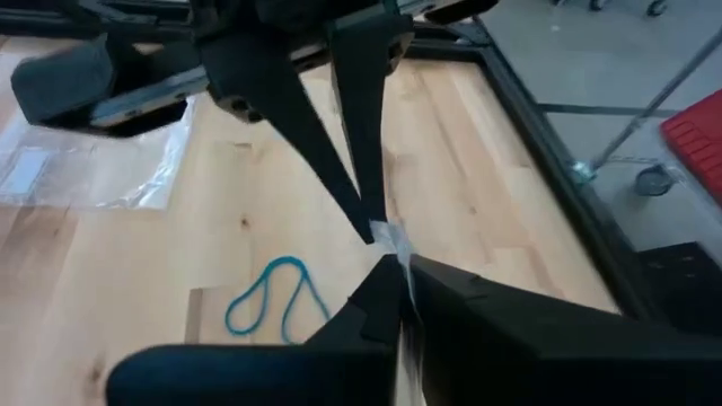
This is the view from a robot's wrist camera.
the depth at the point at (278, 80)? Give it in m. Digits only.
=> 0.12
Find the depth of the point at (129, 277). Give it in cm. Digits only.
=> 27
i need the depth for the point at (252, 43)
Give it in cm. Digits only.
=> 12
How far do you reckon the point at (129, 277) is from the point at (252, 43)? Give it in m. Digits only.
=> 0.23
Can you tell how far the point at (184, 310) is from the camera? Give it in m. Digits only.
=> 0.26
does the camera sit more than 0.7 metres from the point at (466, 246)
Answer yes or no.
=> No
